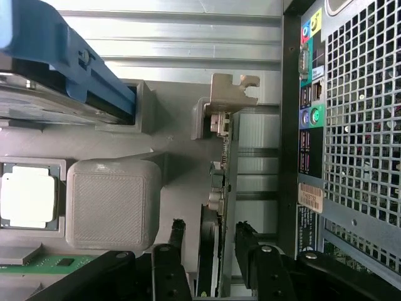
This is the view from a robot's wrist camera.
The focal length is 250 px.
Going straight from the surface at x=187, y=122 to the surface at x=248, y=165 covers 6.7 cm.
Between the surface at x=343, y=252 and the surface at x=304, y=13, the lens is nearest to the surface at x=343, y=252.
The surface at x=293, y=173 sits 21.0 cm from the camera.
The distance between the lens and the surface at x=248, y=165 is 22.6 cm.
Measured from the camera, the farther of the surface at x=187, y=122 and the surface at x=11, y=64 is the surface at x=187, y=122.
